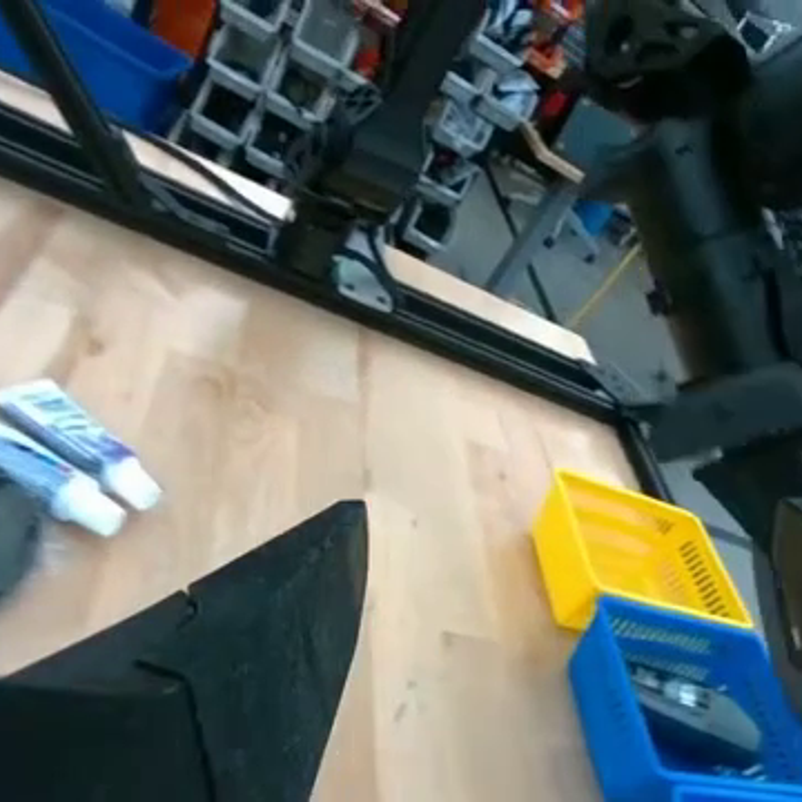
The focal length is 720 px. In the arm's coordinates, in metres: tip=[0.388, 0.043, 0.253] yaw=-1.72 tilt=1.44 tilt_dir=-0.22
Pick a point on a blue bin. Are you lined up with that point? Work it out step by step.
Blue bin: at (711, 653)
Going straight down, the gripper lands: below the image
Error right in the image ≈ 0.283 m
Error up in the image ≈ 0.270 m
Image right, in the arm's axes = (cos(yaw), sin(yaw)) = (cos(-1.72), sin(-1.72)) = (-0.149, -0.989)
Image up, in the arm's axes = (-sin(yaw), cos(yaw)) = (0.989, -0.149)
Move = error right · image right + error up · image up = 0.283 · (-0.149, -0.989) + 0.270 · (0.989, -0.149) = (0.225, -0.320) m
Goal = tip + move = (0.388, 0.043) + (0.225, -0.320) = (0.613, -0.277) m
Length of the move = √(0.225² + (-0.320)²) = 0.391 m
Lined up (within 0.02 m)? 0.391 ≥ 0.02, so no
